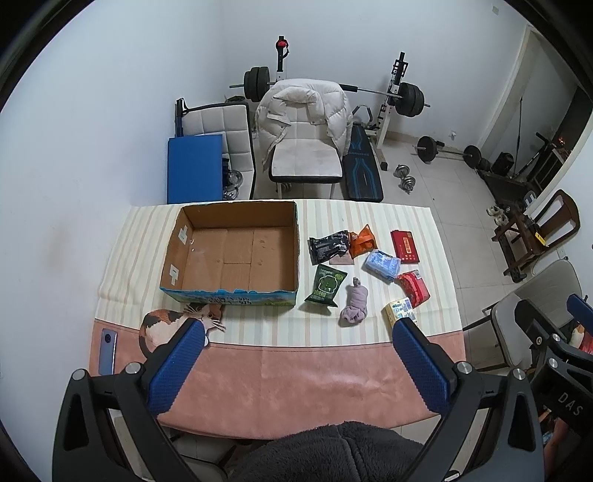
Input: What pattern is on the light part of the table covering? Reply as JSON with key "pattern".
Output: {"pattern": "stripes"}
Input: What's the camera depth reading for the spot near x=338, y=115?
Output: 1193 mm
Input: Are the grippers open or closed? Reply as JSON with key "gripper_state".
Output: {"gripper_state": "open"}
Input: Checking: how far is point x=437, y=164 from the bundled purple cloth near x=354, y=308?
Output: 2306 mm
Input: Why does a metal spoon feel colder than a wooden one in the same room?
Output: Metal conducts heat away from your hand faster than wood does.
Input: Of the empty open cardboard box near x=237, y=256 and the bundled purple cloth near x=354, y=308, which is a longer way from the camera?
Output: The empty open cardboard box
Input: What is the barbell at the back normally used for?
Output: It is normally used for lifting weights to build strength.
